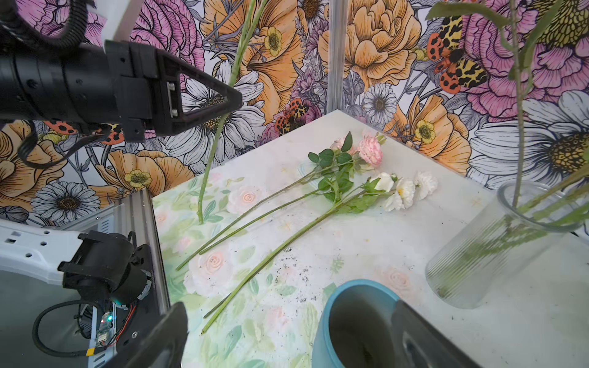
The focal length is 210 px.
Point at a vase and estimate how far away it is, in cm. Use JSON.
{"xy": [504, 239], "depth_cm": 24.6}
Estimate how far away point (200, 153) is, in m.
0.661
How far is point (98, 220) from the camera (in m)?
0.571
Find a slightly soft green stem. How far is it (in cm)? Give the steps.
Location: (316, 190)
Endpoints: (200, 251), (312, 191)
Apparent size = √((312 − 200)² + (251 − 191)²) = 127 px
True size ≈ 29.4 cm
Depth = focal length × true size ÷ apparent size = 210 × 29.4 ÷ 127 = 48.6 cm
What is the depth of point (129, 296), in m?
0.385
